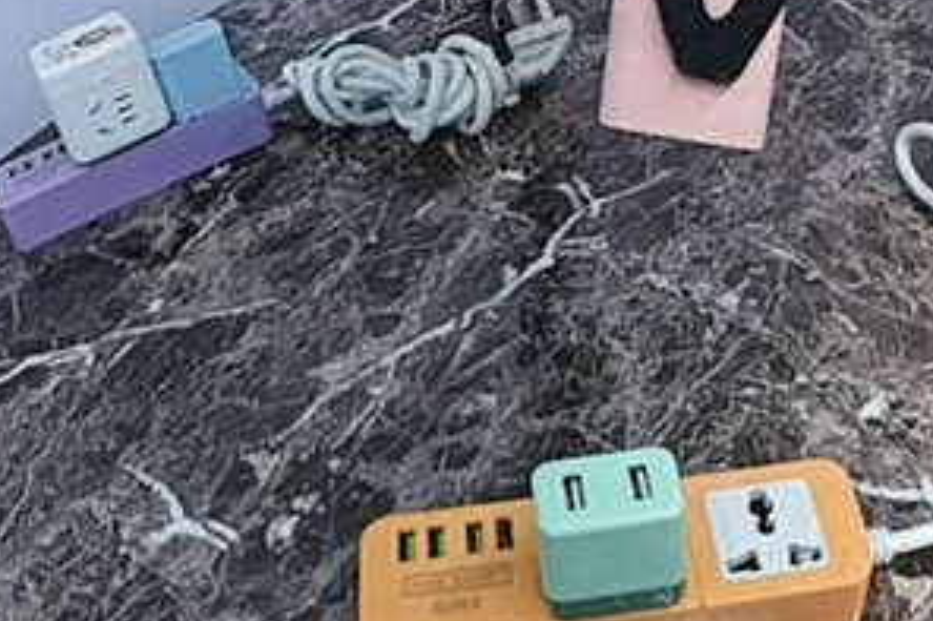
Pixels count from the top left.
**To slide the orange power strip at (452, 603) horizontally in the image until it touches the green adapter at (606, 509), which way does the orange power strip at (452, 603) move, left or right?**
right

**If my eyes are on the orange power strip at (452, 603) and I'm where the camera is, should I glance left or right to spot the green adapter at (606, 509)?**
right

